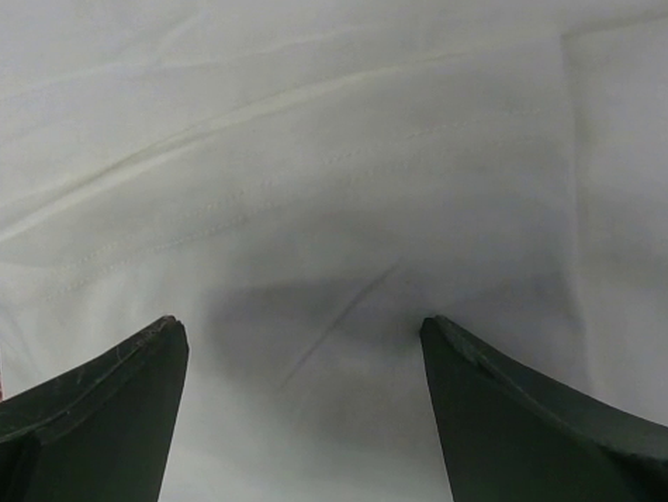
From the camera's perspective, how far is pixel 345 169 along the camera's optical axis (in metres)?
0.144

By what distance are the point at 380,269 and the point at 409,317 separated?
0.016 metres

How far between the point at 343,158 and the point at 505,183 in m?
0.040

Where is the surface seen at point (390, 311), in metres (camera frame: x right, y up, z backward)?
(0.015, -0.017, -0.153)

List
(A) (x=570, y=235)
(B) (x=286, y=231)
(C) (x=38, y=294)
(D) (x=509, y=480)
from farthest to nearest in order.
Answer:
(C) (x=38, y=294), (B) (x=286, y=231), (A) (x=570, y=235), (D) (x=509, y=480)

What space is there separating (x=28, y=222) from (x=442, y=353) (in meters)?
0.140

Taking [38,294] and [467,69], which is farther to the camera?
[38,294]

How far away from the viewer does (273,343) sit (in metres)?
0.167

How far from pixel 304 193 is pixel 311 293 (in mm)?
29

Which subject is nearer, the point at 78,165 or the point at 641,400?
the point at 641,400

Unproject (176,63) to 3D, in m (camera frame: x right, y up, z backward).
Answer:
(-0.043, 0.051, -0.148)

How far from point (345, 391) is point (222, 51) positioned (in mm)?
102

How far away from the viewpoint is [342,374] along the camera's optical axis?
16.3 centimetres

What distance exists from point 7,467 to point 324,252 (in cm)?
10.1

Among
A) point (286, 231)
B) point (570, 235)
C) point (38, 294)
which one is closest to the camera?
point (570, 235)

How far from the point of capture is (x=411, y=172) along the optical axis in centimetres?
14.0

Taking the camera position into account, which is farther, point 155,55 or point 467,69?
point 155,55

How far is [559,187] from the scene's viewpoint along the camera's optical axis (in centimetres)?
13.1

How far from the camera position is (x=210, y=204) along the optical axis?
0.158 metres

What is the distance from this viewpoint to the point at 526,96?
0.418ft

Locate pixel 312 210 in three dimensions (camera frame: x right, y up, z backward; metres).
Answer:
(-0.006, 0.011, -0.150)

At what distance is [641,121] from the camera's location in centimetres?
12.3

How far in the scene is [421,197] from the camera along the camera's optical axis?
0.141m
